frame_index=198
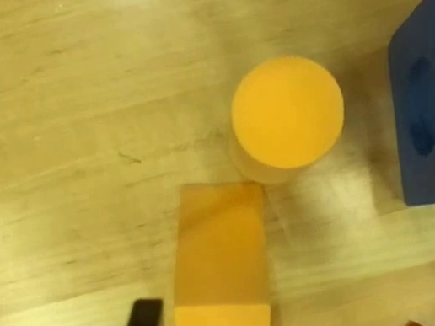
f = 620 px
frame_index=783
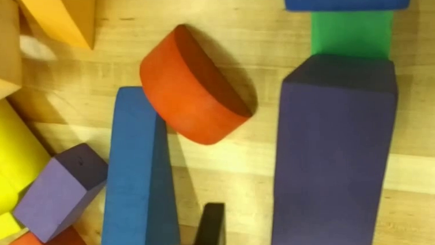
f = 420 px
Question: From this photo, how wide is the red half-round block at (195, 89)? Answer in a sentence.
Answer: The width of the red half-round block at (195, 89) is 2 inches.

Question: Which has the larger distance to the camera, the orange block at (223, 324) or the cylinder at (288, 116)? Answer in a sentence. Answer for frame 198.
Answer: Of the two, the orange block at (223, 324) and the cylinder at (288, 116), the farther is the orange block.

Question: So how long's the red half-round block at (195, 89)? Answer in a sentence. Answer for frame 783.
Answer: The actual length of the red half-round block at (195, 89) is close to 3 inches.

